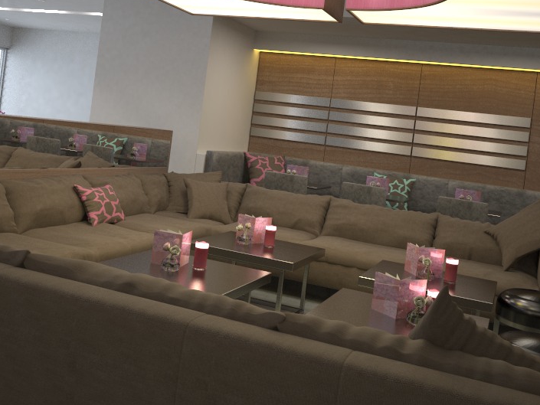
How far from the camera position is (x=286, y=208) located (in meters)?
5.16

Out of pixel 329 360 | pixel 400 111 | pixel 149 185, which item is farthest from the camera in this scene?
pixel 400 111

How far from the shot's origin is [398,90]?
6.97 metres

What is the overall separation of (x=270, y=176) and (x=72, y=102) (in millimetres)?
7457

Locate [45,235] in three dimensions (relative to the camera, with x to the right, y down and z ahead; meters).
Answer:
(-1.23, 0.18, 3.70)

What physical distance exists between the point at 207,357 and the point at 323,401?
0.29m

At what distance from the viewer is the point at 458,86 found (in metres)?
6.77

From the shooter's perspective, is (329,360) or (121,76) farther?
(121,76)

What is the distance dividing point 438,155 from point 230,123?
2127 millimetres

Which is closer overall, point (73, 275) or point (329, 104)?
point (73, 275)

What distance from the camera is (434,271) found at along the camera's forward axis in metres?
3.89

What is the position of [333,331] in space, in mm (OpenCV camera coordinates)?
(151, 306, 1692)

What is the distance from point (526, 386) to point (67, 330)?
1.10 meters

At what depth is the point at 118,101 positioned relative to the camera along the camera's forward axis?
664cm

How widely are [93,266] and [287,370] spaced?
718mm

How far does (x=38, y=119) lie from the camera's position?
13.7ft

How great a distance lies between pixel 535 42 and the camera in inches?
238

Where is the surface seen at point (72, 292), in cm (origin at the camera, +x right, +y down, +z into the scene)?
(-52, 24, 180)

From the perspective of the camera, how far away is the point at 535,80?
653 centimetres

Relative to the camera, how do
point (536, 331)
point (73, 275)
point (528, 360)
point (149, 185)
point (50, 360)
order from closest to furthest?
point (528, 360)
point (50, 360)
point (73, 275)
point (536, 331)
point (149, 185)

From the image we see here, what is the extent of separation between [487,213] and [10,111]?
1009 cm

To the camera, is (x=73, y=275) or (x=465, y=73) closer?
(x=73, y=275)

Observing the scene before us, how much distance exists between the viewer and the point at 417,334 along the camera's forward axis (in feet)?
5.57
